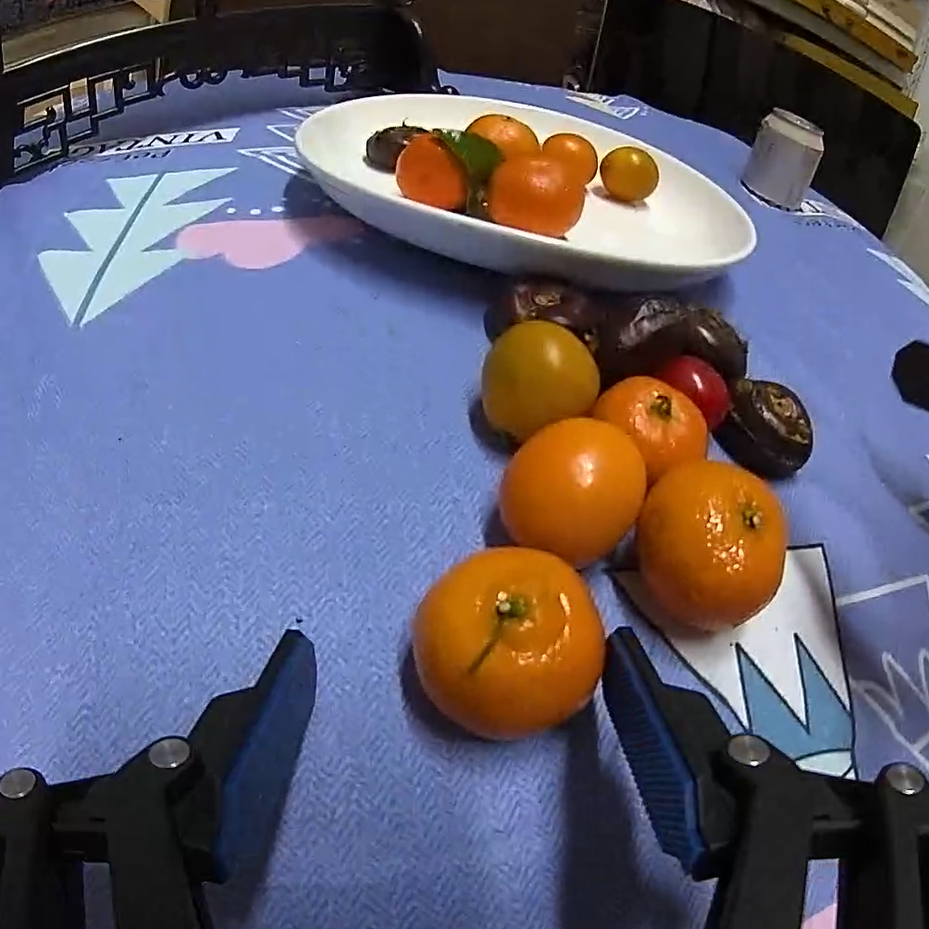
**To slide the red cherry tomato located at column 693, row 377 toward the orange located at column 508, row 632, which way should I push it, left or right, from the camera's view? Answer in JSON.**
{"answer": "left"}

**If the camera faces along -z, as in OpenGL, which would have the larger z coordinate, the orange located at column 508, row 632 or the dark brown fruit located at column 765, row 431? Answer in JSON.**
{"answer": "the orange"}

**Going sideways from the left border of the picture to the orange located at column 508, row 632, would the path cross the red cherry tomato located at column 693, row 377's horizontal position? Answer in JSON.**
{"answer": "no"}

